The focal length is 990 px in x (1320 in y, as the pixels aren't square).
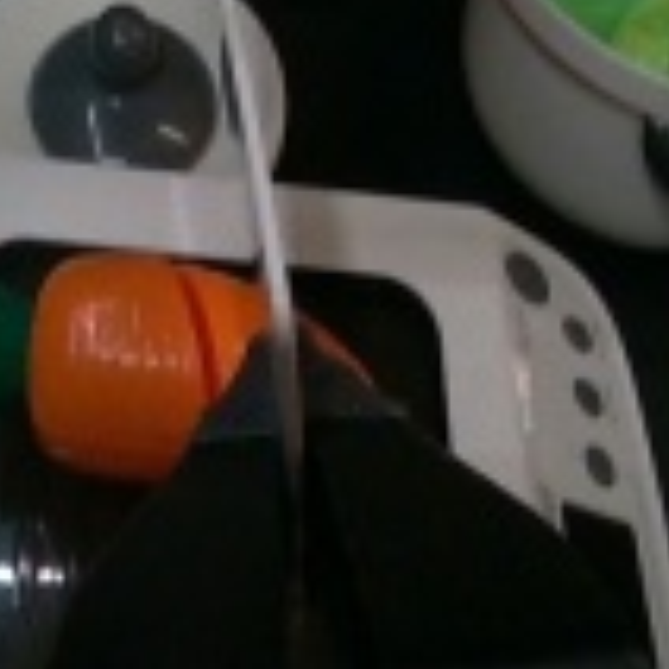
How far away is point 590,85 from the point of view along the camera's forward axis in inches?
10.93

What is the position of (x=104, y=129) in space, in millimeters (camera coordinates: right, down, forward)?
(-70, -47, 296)

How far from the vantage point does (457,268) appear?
254mm

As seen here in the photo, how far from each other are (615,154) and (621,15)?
0.07 metres

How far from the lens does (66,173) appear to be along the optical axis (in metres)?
0.25

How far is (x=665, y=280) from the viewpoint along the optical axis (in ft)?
1.01

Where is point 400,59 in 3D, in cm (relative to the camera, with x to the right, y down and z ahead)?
(2.3, -7.2, 34.4)

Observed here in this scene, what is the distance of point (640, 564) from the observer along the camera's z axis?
9.11 inches

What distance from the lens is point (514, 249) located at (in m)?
0.27

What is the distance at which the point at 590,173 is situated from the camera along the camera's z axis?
29.3 cm

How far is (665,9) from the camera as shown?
0.33 m

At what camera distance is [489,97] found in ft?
1.03

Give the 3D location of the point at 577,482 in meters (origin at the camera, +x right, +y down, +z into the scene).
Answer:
(0.056, 0.026, 0.235)
